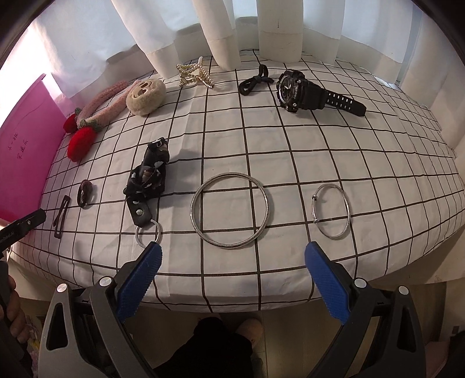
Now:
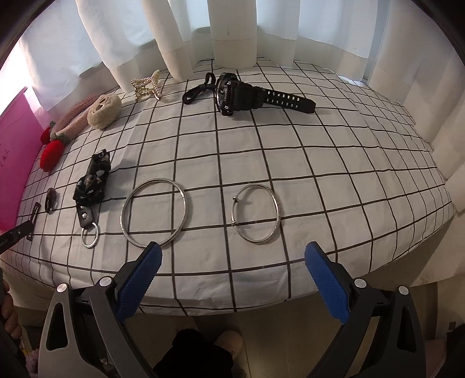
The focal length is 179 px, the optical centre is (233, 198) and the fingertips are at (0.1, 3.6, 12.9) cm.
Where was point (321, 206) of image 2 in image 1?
[378, 206]
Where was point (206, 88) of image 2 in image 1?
[261, 80]
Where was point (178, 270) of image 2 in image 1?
[264, 267]
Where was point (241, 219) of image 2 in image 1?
[319, 216]
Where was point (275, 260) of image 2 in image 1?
[347, 254]
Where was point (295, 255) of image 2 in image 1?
[362, 249]
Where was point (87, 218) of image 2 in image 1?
[142, 215]
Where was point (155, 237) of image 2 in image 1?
[236, 235]
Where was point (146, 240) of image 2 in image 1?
[225, 238]
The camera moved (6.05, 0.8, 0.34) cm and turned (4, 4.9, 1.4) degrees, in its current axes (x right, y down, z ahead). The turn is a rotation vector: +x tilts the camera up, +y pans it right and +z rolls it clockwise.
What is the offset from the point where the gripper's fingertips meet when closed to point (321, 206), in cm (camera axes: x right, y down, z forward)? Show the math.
Match in image 1: (378, 206)
Lens distortion: too large to triangulate
Depth ≈ 15.5 cm
Right of the camera ≈ 8.4 cm
Down from the camera ≈ 0.8 cm
Offset = (right, down, depth) − fingertips = (8.4, 0.8, 15.5) − (0.1, 3.6, 12.9) = (8.3, -2.8, 2.6) cm
Between the fingers? no
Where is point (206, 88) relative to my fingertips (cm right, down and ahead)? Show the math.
Match in image 1: (261, 80)
Lens distortion: too large to triangulate
Depth ≈ 23.9 cm
Right of the camera ≈ -4.2 cm
Down from the camera ≈ -17.1 cm
Offset = (right, down, depth) − fingertips = (-4.2, -17.1, 23.9) − (0.1, 3.6, 12.9) = (-4.3, -20.7, 11.0) cm
Between the fingers? no
